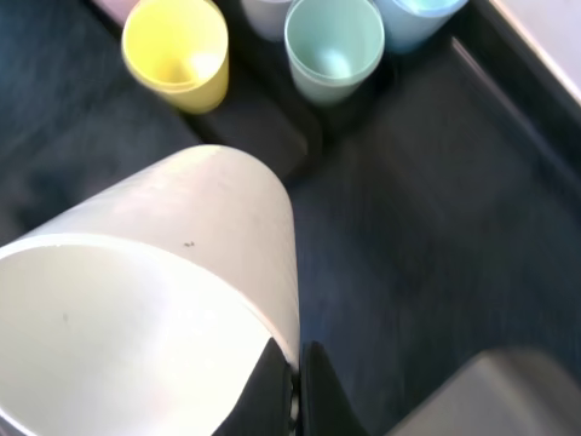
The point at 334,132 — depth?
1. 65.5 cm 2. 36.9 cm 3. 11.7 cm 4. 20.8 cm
2.
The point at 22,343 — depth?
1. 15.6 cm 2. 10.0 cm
2.
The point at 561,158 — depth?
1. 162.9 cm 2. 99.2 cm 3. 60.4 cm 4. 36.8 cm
4.
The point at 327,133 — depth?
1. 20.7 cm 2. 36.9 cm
2.
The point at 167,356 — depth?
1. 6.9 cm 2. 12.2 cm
2.
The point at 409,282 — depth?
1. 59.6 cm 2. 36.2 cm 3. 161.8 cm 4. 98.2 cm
2.
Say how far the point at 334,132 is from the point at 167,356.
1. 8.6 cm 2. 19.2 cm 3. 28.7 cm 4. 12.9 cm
3.
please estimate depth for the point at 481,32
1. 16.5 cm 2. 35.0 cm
2.
